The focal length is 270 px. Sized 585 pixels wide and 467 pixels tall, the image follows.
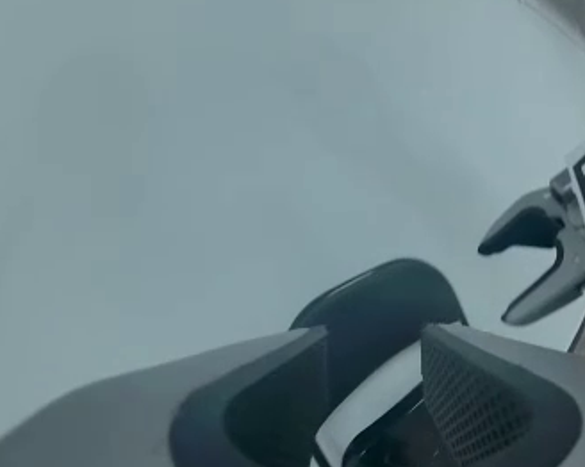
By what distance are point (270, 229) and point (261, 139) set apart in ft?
0.550

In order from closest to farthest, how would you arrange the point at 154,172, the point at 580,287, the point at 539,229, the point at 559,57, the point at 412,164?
the point at 580,287 < the point at 539,229 < the point at 154,172 < the point at 412,164 < the point at 559,57

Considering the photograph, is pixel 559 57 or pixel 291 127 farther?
pixel 559 57

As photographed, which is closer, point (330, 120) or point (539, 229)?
point (539, 229)

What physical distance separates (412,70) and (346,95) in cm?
24.9

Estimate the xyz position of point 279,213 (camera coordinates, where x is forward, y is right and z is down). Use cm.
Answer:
(50.8, -2.5, -3.7)

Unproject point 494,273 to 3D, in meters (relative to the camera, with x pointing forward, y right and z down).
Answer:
(0.661, 0.593, 0.141)

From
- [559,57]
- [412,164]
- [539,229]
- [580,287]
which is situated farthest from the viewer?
[559,57]

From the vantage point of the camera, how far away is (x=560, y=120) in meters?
0.920

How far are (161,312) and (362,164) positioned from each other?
18.57 inches

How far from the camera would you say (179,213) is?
0.463 m

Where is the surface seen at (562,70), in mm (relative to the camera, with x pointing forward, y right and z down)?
(1022, 1778, -1105)

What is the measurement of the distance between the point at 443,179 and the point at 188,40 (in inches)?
26.51

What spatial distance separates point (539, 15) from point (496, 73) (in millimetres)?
1314

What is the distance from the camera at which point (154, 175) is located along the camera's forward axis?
45.2 cm

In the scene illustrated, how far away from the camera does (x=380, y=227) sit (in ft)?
1.843

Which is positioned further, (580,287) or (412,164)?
(412,164)

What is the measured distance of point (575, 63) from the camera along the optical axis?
1.169 meters

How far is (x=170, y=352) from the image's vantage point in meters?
0.449

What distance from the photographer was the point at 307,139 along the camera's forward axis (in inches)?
20.62

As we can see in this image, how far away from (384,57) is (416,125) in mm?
201

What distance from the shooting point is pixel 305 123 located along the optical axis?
523 mm

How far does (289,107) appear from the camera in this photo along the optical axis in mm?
514
